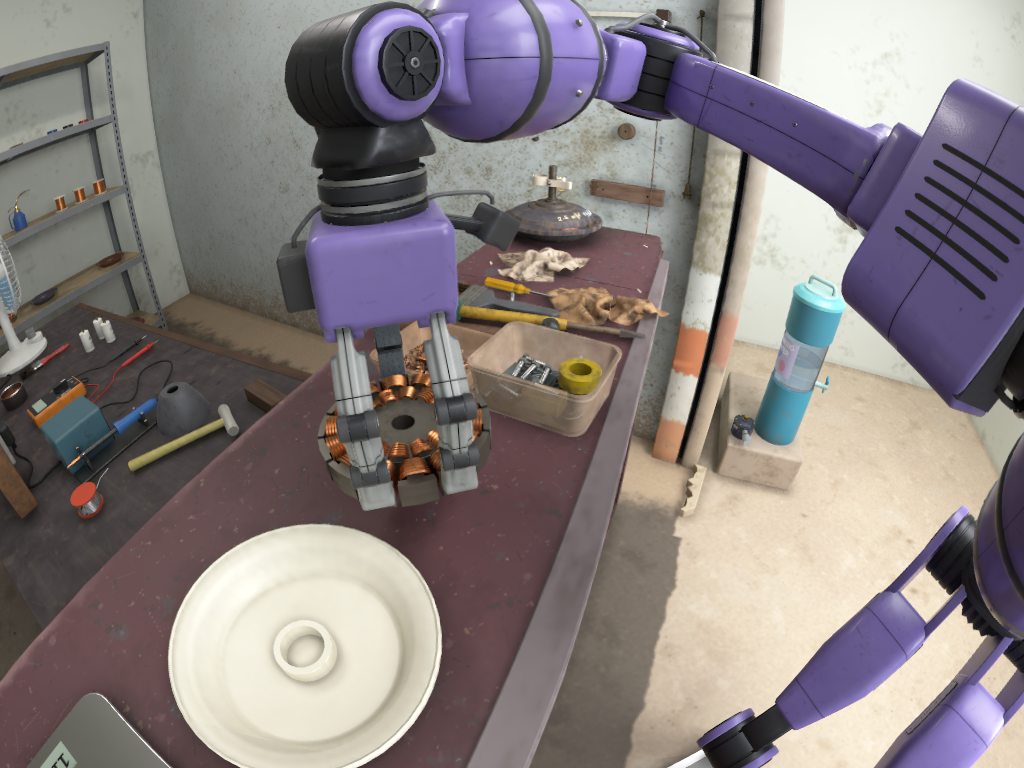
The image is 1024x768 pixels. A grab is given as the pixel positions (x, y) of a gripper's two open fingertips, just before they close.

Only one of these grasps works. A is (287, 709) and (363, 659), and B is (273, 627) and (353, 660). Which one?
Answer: B

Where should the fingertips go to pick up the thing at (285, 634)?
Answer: [[271, 678], [342, 627]]

